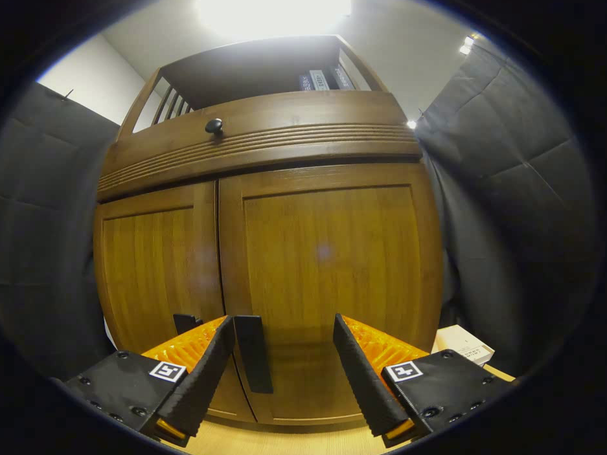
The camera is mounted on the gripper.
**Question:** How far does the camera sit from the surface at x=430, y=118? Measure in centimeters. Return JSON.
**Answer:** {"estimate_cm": 88.5}

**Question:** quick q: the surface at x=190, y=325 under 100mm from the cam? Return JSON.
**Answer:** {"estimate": false}

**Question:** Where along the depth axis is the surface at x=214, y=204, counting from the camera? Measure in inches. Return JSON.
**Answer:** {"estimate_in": 9.3}

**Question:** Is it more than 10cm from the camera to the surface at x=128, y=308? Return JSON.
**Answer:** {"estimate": true}

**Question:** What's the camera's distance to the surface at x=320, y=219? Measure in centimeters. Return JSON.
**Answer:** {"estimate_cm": 23.1}

